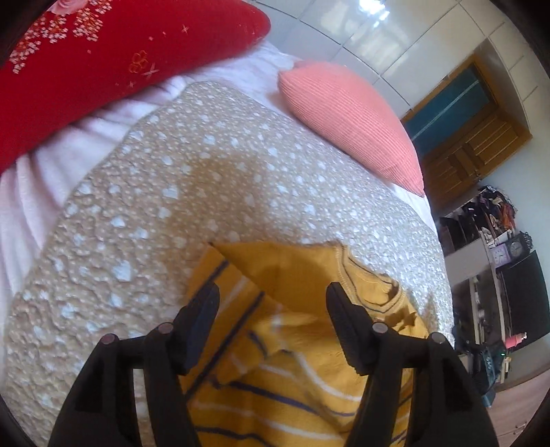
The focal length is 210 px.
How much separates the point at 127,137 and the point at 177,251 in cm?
15.8

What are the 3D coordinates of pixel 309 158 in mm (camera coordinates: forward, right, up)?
(329, 60, 117)

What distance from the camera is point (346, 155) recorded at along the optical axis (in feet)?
1.40

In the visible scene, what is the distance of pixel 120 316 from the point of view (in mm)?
125

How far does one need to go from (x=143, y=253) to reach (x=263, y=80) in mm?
541

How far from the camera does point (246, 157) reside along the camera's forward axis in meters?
0.27

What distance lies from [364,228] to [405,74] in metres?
1.86

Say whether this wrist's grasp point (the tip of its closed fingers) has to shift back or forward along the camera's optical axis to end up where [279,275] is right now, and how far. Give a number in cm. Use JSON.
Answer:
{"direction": "forward", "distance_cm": 7.3}

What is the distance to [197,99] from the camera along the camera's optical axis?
0.27 meters

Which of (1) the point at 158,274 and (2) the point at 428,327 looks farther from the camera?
(2) the point at 428,327

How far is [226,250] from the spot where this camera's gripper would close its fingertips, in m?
0.07

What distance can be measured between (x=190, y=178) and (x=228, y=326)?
15.8 cm

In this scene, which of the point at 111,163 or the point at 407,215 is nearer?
the point at 111,163

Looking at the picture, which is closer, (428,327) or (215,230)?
(215,230)

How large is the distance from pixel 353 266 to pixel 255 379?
19.7 centimetres

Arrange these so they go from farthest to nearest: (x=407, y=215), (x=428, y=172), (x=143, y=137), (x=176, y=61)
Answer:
(x=428, y=172)
(x=407, y=215)
(x=176, y=61)
(x=143, y=137)

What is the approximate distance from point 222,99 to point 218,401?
386 mm

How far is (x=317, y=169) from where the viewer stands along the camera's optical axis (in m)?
0.33

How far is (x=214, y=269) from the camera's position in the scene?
0.549 ft

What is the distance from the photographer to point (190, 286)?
164 millimetres

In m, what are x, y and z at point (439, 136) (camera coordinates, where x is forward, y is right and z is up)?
(2.128, 2.418, 1.358)

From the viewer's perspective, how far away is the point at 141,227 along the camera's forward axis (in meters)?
0.17

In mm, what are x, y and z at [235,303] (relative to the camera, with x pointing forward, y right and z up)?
(162, -29, -59)

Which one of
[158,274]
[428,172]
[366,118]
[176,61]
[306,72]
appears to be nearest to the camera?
[158,274]

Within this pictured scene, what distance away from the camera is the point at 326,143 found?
404 millimetres

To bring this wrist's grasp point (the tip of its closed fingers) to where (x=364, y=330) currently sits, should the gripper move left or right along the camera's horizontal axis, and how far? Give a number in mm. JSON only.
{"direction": "right", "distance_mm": 38}

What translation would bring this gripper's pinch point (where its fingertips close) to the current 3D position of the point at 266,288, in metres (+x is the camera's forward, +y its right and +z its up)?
(0.059, -0.006, -0.019)
